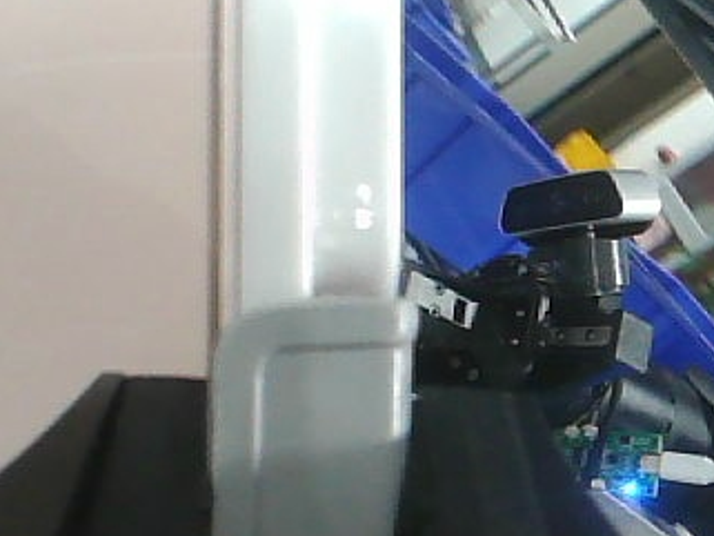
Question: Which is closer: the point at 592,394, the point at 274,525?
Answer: the point at 274,525

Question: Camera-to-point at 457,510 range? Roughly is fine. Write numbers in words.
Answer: ninety-one millimetres

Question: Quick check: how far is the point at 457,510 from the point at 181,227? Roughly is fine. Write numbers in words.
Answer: forty-nine millimetres

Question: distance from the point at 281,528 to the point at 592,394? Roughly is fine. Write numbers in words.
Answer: four hundred two millimetres

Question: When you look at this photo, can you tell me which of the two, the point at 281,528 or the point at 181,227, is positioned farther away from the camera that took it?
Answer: the point at 181,227

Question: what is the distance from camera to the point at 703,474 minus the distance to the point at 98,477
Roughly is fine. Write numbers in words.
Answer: four hundred four millimetres

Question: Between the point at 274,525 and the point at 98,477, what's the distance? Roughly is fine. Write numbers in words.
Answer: sixteen millimetres

